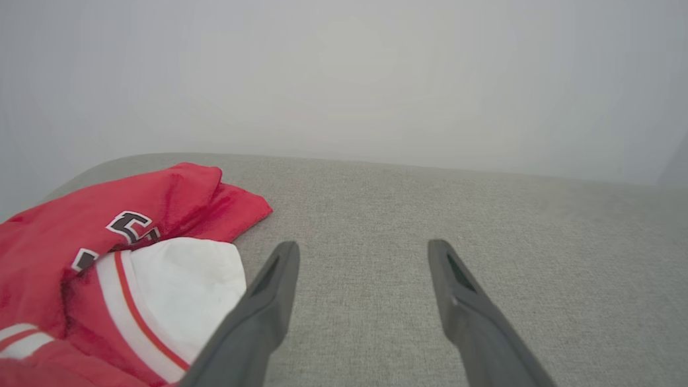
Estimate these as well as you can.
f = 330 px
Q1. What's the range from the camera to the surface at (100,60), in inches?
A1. 20.4 in

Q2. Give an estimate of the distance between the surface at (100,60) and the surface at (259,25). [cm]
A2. 25.8 cm

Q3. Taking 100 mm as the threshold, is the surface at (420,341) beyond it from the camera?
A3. yes

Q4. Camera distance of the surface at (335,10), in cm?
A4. 47.1 cm

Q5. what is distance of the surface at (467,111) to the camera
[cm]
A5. 54.6 cm

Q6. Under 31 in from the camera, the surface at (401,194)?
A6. yes

